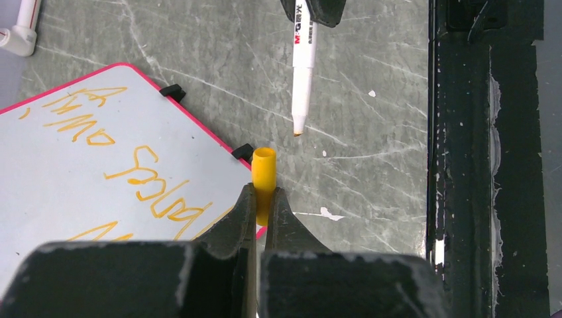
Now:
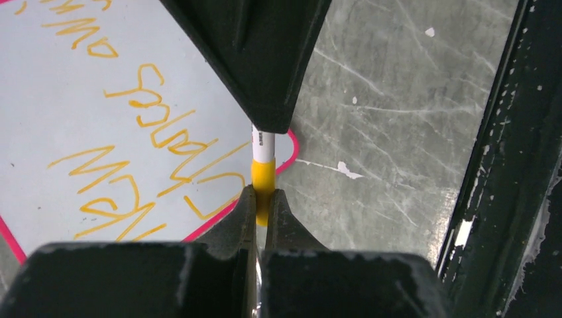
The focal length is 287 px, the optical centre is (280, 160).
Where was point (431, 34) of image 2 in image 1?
[373, 95]
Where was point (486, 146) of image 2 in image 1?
[437, 174]
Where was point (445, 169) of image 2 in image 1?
[410, 199]
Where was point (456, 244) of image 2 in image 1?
[437, 263]
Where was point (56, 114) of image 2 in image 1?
[59, 200]
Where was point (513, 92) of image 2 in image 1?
[444, 129]
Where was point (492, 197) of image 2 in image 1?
[453, 216]
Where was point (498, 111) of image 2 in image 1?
[437, 145]
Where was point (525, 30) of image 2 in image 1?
[439, 84]
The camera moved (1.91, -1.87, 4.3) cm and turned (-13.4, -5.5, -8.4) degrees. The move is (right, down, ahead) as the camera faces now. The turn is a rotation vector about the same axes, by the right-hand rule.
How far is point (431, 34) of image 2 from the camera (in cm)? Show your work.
In image 1: (373, 95)
Lens distortion: small
Corrected for the turn = (373, 95) rotated by (13.4, 5.5, 8.4) degrees = (429, 34)
Shift in x = 429 - 431 = -2 px, too small to triangulate
Depth ≈ 30.9 cm
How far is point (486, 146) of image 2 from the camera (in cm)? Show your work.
In image 1: (437, 174)
Lens distortion: small
Corrected for the turn = (437, 174) rotated by (13.4, 5.5, 8.4) degrees = (477, 132)
Shift in y = 132 - 146 = -14 px
Pixels from centre = 132 - 160 = -28 px
Depth = (focal length × move down - pixels from centre × move ahead) / shift = (287 × (-1.87) - (-28) × 4.3) / (-14) = (-536.69 - (-120.4)) / (-14) = -416.29 / (-14) = 29.7 cm
